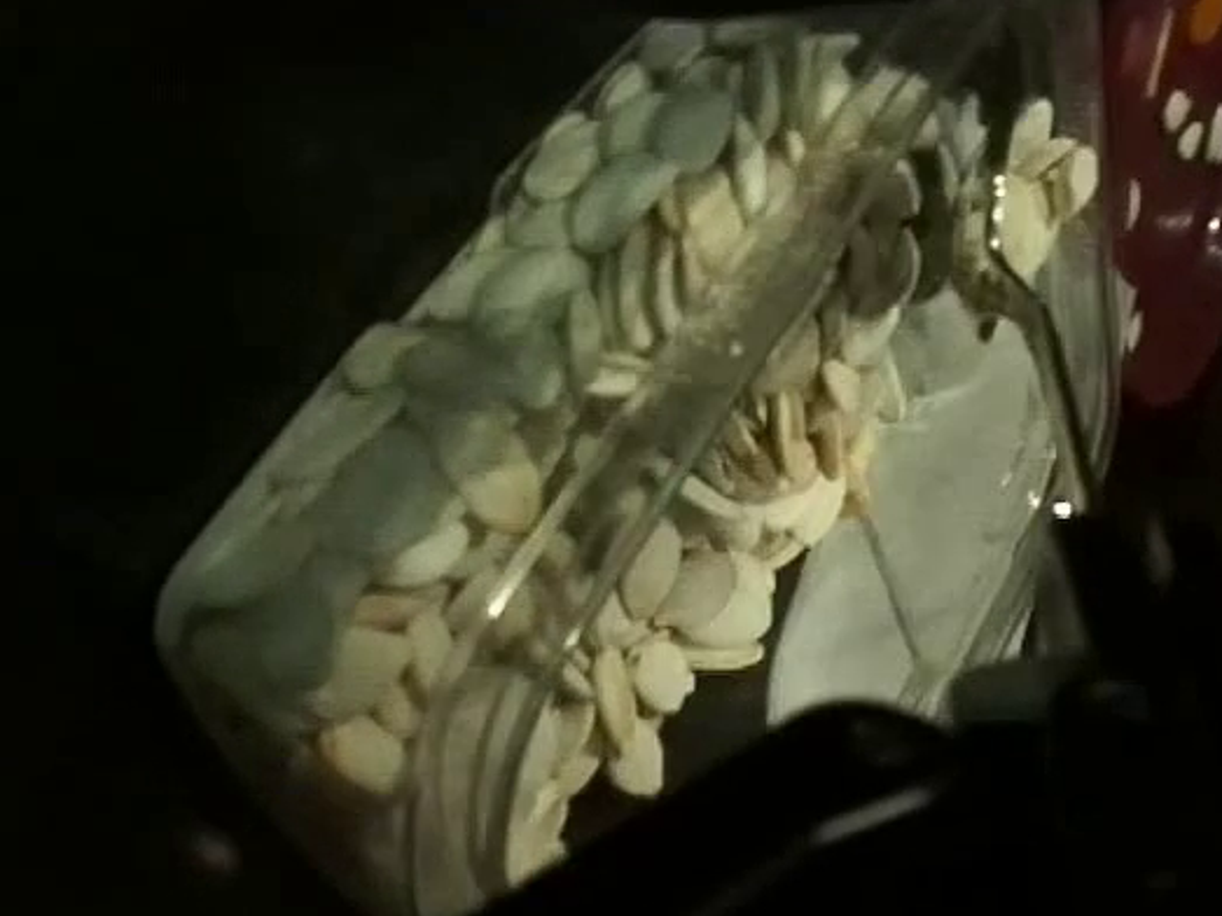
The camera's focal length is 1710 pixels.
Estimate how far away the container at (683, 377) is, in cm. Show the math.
Actual size ≈ 17.1 cm
Edge pixels: (345, 888), (1095, 11)
Apparent size = √((1095 − 345)² + (888 − 11)²) = 1154 px
Distance = focal length × actual size / apparent size = 1710 × 17.1 / 1154 = 25.3 cm
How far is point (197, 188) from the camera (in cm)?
20.2
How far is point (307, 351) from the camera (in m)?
0.225
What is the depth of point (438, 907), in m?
0.230
